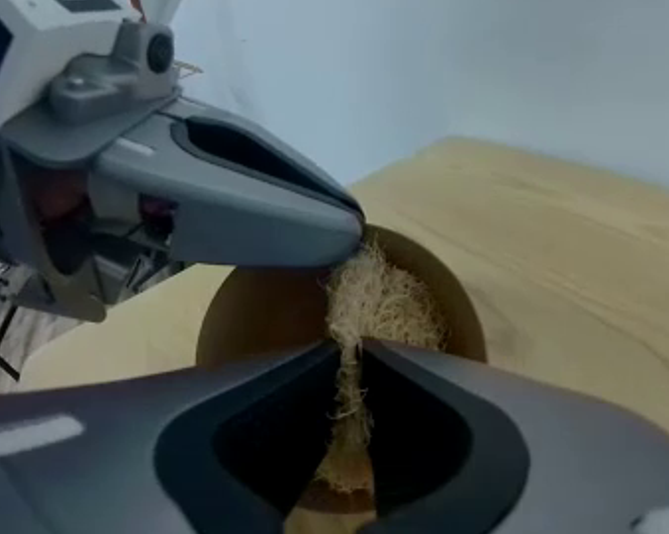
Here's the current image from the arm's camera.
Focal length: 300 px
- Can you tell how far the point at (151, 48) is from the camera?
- 8.7 cm, roughly.
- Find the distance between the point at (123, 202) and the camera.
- 8.4 cm from the camera.
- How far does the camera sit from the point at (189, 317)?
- I'd say 24.5 cm.
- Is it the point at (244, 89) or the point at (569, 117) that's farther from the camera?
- It would be the point at (244, 89).
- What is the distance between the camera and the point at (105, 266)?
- 11.1 cm, roughly.
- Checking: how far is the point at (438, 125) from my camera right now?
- Approximately 40.2 cm.
